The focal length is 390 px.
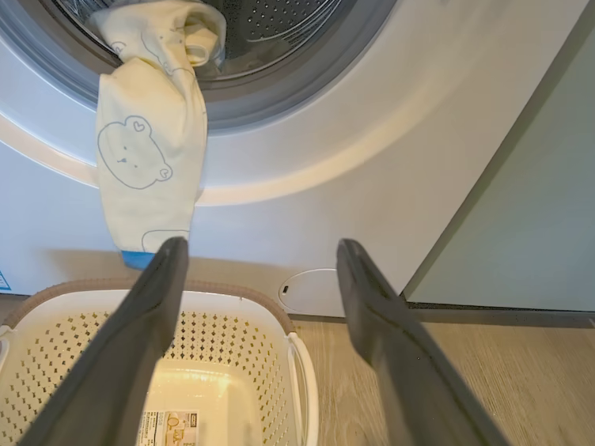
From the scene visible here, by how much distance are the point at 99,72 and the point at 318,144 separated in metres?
0.207

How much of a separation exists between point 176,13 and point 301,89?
0.132m

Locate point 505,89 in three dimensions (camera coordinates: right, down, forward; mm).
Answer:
(172, -110, 324)

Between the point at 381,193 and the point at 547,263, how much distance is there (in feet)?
0.876

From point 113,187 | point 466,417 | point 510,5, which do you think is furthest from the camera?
point 113,187

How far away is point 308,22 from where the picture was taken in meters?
0.309

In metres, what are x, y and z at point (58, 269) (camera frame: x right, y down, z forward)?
(-0.294, 0.059, 0.456)

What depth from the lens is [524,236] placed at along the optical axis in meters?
0.469

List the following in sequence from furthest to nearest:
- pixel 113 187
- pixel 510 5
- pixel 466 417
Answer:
pixel 113 187, pixel 510 5, pixel 466 417

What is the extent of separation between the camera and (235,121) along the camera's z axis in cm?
34.7

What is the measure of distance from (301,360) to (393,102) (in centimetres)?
25.0

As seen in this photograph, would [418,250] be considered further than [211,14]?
Yes

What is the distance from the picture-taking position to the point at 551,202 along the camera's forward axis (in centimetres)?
42.8

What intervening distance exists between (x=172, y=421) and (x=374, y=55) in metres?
0.447

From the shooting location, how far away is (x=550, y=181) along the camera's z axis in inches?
16.00

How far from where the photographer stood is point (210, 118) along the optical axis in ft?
1.126

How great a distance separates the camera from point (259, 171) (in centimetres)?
38.7

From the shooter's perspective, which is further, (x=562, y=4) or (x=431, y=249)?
(x=431, y=249)

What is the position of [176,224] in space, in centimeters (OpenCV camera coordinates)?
(-12.9, 0.2, 40.5)

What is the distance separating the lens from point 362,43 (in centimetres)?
30.6

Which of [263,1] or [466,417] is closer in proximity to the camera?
[466,417]

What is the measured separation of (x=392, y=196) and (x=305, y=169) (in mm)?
94

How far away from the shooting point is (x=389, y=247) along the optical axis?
18.32 inches
